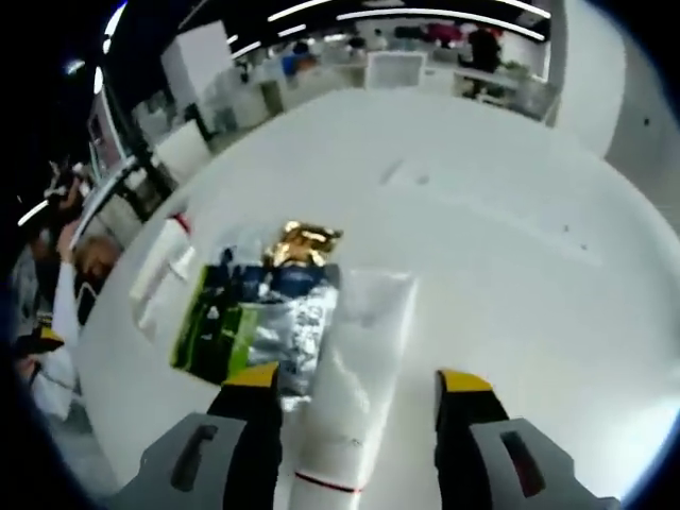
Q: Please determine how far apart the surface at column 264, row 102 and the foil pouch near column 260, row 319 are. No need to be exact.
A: About 348 centimetres.
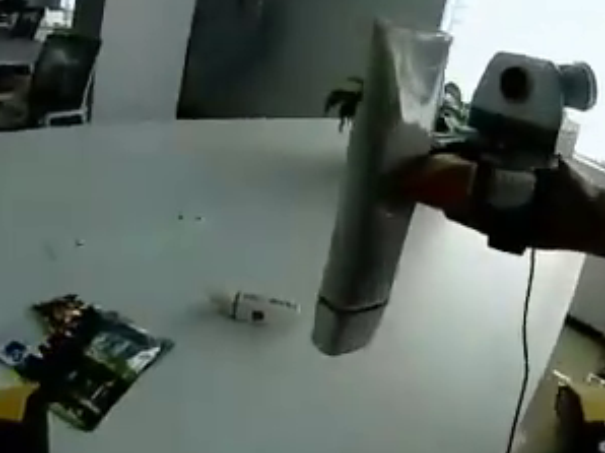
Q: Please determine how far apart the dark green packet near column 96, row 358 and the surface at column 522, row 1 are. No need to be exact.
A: About 268 centimetres.
